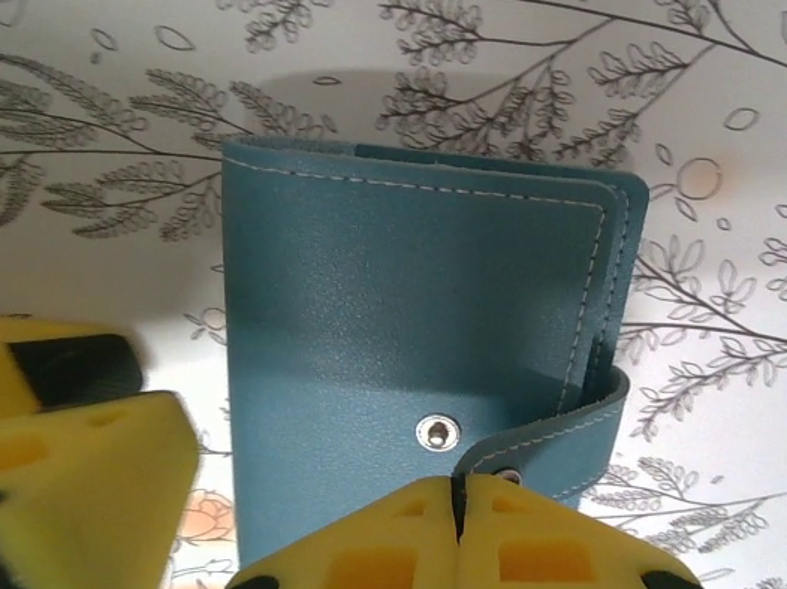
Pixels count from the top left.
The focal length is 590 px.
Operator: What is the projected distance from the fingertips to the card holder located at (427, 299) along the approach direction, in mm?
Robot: 27 millimetres along the approach axis.
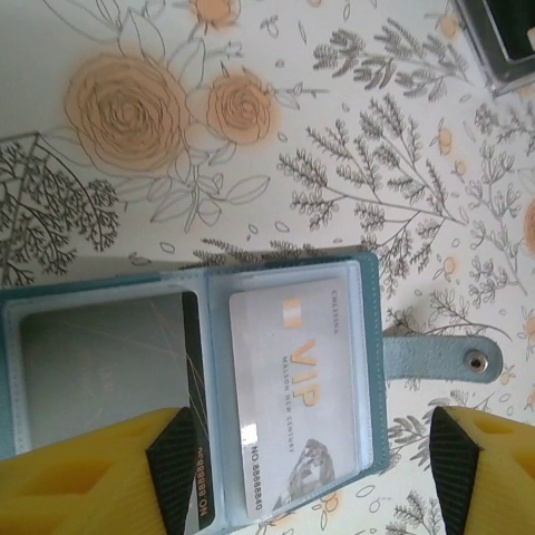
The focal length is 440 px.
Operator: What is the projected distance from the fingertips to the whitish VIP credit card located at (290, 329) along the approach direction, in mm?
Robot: 72 millimetres along the approach axis.
